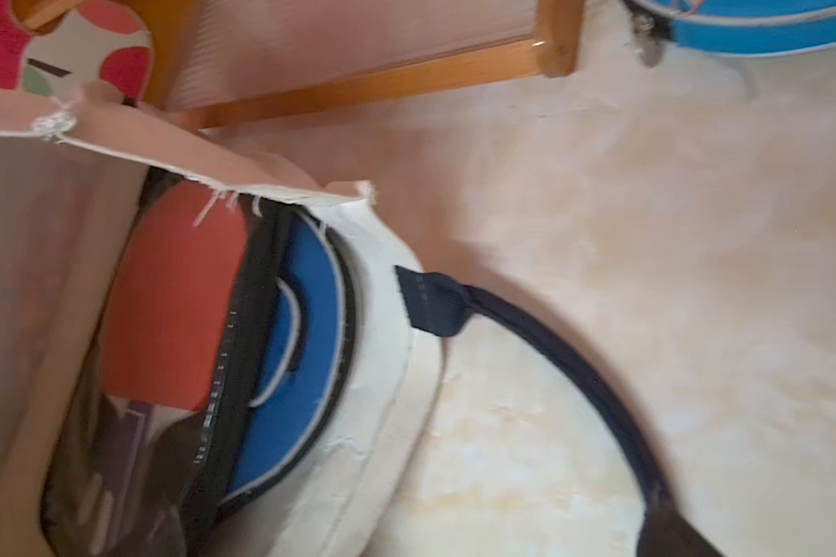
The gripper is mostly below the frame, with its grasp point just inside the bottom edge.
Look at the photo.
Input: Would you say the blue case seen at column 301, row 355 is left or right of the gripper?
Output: Left
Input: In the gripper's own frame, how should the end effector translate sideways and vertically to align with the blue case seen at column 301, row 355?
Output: 6.7 cm left; 11.5 cm down
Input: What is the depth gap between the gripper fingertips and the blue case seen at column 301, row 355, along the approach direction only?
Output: 19.8 cm
